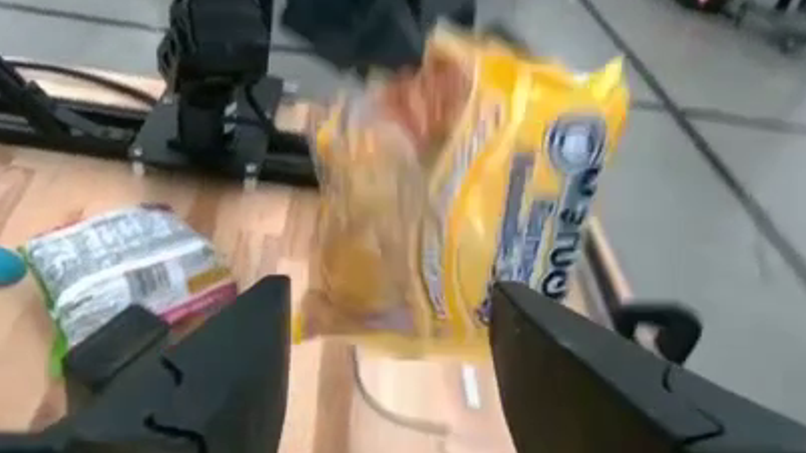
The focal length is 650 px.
Input: What's the sideways correction so the jaws line up with the packet near [472, 203]?
Output: 3.4 cm to the right
Input: 5 cm forward along the gripper axis — would that still leave it short of the packet near [472, 203]? Write 1 for yes and 0 for no.
Output: 1
